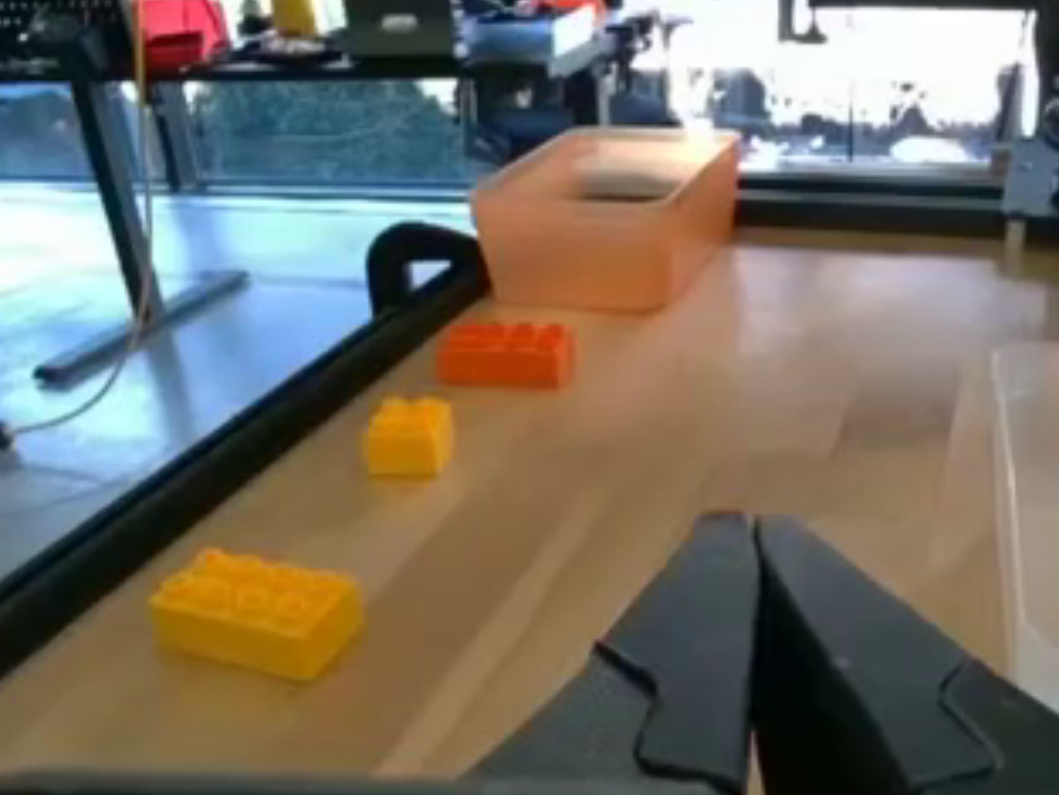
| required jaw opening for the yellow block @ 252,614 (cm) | 3.6 |
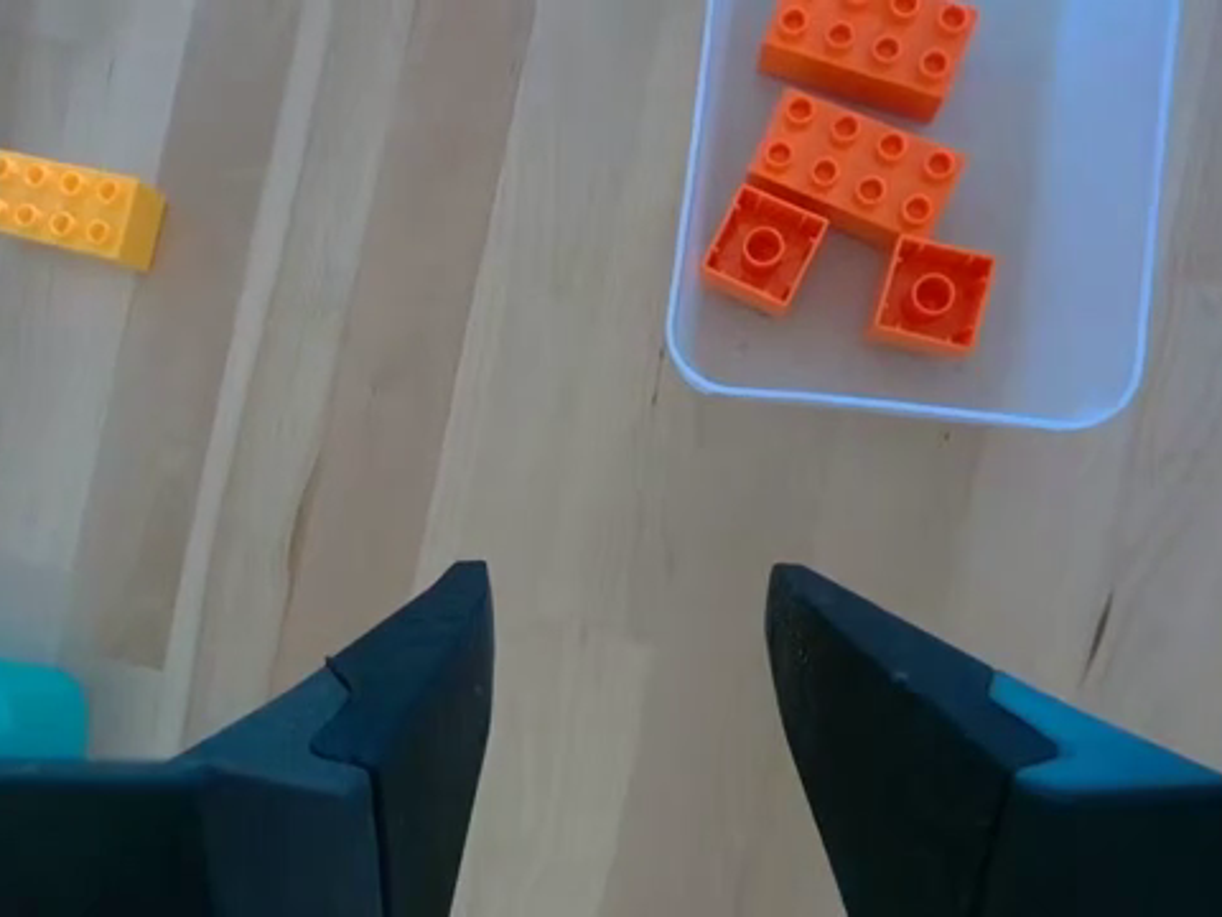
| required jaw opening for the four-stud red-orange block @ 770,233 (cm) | 3.3 |
